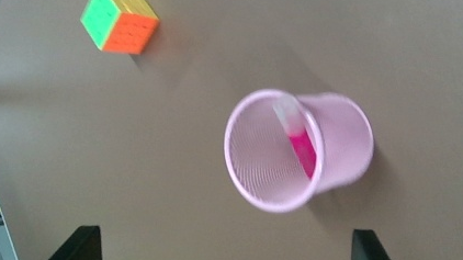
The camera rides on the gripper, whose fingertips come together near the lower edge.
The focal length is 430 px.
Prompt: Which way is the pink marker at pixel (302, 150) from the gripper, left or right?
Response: right

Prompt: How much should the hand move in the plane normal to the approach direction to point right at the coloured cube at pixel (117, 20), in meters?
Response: left: 0.149 m and up: 0.118 m

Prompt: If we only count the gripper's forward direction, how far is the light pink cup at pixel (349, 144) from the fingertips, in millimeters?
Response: 171 mm

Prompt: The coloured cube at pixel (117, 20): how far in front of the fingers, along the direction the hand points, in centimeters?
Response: 34.6 cm

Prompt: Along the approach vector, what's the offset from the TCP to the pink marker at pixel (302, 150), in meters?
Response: 0.178 m

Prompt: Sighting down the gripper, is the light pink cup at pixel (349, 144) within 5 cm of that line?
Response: no

